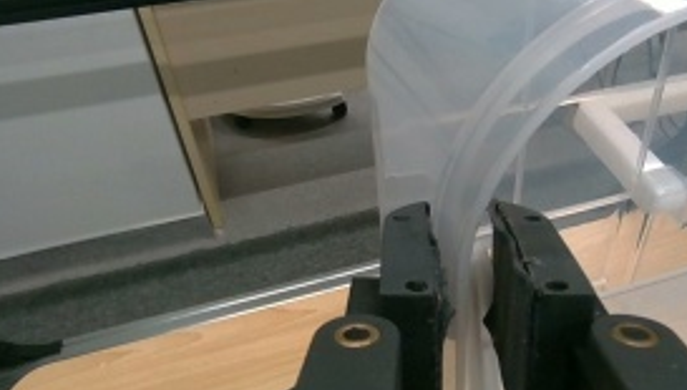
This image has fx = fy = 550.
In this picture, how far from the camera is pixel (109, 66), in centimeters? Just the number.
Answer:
122.6
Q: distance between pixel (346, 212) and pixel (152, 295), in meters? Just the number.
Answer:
0.528
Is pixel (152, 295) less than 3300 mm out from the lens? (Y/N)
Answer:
Y
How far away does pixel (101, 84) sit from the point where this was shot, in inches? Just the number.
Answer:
48.9
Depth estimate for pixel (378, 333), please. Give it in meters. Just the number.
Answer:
0.073
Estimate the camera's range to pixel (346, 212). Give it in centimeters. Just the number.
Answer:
152.1
